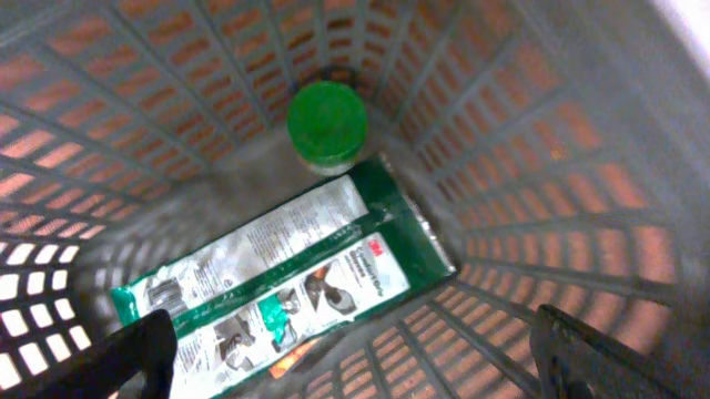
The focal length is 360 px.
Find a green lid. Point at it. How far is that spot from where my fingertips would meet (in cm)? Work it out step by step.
Where the fingertips would meet: at (352, 327), depth ~ 9.5 cm
Green lid: at (326, 122), depth ~ 31.2 cm
Ahead = object depth - fingertip depth = 31.2 - 9.5 = 21.7 cm
Right of the fingertips ~ -2.5 cm
Down from the fingertips ~ -10.1 cm
Distance = sqrt(ahead**2 + right**2 + down**2) = sqrt(21.7**2 + (-2.5)**2 + (-10.1)**2) = 24.1 cm
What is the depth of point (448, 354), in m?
0.253
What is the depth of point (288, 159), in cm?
37.8
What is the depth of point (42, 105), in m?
0.193
